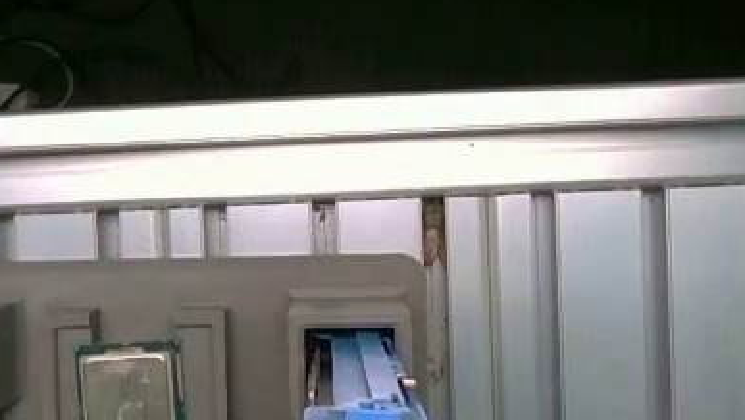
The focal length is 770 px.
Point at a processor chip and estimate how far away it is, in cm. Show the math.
Location: (129, 382)
Edges: (79, 398), (177, 393)
Apparent span = √((177 - 79)² + (398 - 393)²) = 98 px
Physical span ≈ 3.4 cm
Depth = focal length × physical span / apparent span = 770 × 3.4 / 98 = 26.7 cm
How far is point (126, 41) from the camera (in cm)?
109.6
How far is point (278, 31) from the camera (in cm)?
108.7
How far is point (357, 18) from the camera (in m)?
1.084
